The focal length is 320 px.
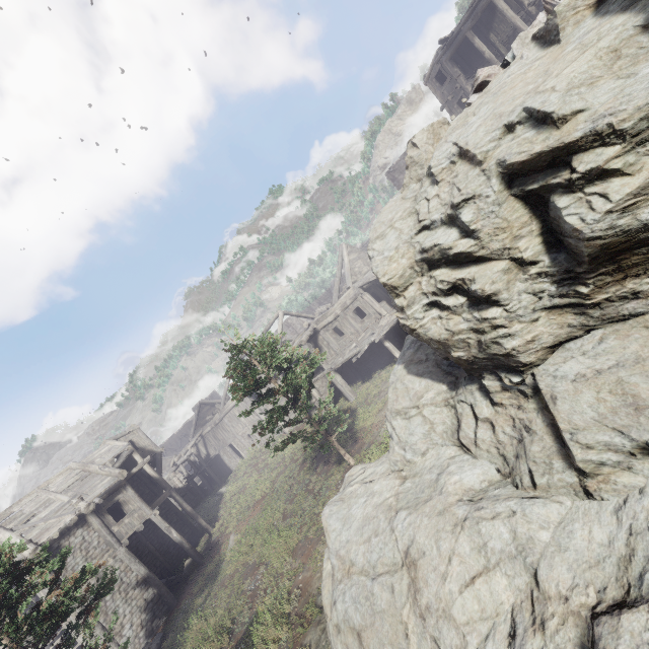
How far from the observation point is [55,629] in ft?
34.7

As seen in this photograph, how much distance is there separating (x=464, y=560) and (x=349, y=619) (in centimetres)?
319

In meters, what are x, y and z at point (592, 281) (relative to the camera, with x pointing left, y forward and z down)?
(-3.51, 4.25, -0.56)

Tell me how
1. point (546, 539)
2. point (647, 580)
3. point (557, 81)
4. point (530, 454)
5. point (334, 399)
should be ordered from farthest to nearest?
point (334, 399), point (530, 454), point (546, 539), point (557, 81), point (647, 580)

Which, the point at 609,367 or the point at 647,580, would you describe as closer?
the point at 647,580

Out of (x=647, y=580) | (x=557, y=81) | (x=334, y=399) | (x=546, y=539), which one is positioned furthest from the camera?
(x=334, y=399)

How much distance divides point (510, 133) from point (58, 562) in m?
17.6

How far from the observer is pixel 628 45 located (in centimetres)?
353

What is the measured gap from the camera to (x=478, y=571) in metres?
4.73

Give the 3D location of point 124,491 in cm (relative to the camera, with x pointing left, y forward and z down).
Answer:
(1216, 1970, 1013)

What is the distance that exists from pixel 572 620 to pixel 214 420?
3537 cm

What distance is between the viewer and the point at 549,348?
16.4ft

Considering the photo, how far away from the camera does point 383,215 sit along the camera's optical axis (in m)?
7.31

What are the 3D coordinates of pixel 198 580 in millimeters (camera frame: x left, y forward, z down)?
(6760, 17375, 13710)

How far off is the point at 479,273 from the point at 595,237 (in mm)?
1586

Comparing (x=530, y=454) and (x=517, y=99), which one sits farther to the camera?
(x=530, y=454)

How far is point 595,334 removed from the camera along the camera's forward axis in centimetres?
468

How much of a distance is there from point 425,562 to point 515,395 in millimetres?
3230

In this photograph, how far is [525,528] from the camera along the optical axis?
4.45m

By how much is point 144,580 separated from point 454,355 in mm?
21641

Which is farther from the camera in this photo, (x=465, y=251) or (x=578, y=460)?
(x=465, y=251)

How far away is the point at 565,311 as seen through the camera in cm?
474

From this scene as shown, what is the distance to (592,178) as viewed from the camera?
12.1 ft
